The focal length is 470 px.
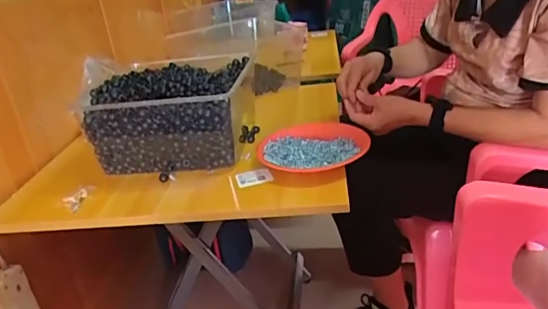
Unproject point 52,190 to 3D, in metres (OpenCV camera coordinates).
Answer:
(-0.410, 0.066, 0.877)

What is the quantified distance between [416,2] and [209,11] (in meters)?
0.884

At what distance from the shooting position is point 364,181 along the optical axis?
2.970 ft

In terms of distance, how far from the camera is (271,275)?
1241 mm

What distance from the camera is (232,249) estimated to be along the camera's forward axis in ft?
4.378

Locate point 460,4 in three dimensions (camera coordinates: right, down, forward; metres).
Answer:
(0.392, -0.315, 0.999)

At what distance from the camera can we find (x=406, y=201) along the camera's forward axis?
0.908m

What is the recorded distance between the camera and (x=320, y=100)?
1.214 m

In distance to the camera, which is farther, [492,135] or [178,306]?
[178,306]

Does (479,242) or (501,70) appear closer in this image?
(479,242)

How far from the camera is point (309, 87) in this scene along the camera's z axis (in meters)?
1.211

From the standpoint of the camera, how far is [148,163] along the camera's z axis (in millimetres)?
848

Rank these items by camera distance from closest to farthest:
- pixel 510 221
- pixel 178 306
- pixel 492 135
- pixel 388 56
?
pixel 510 221, pixel 492 135, pixel 388 56, pixel 178 306

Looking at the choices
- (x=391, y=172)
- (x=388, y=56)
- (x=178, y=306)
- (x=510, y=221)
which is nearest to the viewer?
(x=510, y=221)

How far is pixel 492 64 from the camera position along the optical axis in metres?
0.818

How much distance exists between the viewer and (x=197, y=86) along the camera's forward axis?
0.951 metres

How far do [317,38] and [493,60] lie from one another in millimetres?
1133

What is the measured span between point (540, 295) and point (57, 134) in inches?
50.77

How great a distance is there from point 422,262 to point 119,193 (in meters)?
0.631

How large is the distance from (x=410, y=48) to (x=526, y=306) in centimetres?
59.9

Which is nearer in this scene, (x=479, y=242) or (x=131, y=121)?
(x=479, y=242)

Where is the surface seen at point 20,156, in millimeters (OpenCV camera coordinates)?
(-478, 4, 895)

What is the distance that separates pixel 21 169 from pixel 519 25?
0.911m
